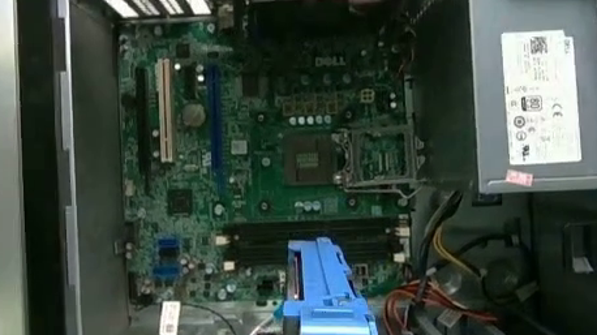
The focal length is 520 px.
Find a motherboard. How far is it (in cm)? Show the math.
Position in the image: (261, 142)
Edge pixels: (123, 166), (416, 157)
Size in pixels = sqrt((416 - 123)^2 + (166 - 157)^2) = 293 px
Actual size ≈ 24.5 cm
Depth = focal length * actual size / size in pixels = 520 * 24.5 / 293 = 43.5 cm
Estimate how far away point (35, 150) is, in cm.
28.3
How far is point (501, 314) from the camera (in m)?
0.421
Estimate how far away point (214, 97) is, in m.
0.433
